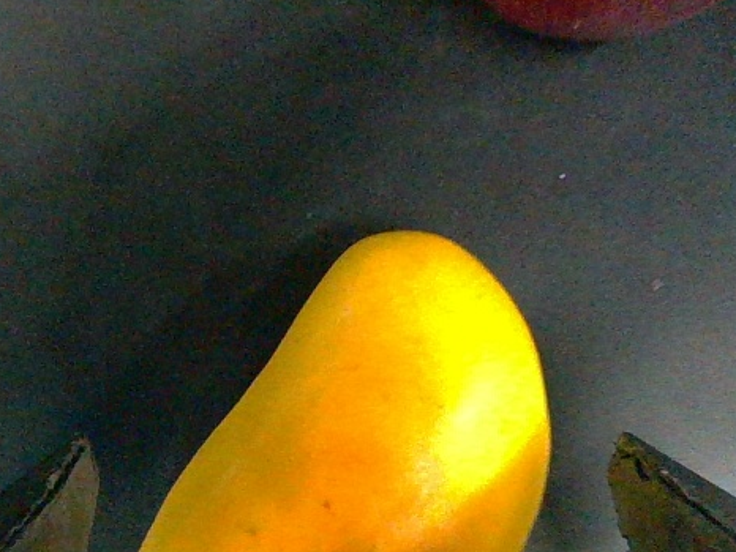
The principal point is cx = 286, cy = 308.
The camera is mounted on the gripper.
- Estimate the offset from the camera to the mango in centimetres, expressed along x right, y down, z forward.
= 0.8, 3.4, 9.5
